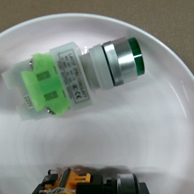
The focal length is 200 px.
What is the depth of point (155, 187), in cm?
16.1
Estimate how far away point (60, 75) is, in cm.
11.1
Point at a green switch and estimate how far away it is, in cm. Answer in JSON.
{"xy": [75, 78], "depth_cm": 11.1}
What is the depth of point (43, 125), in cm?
14.9
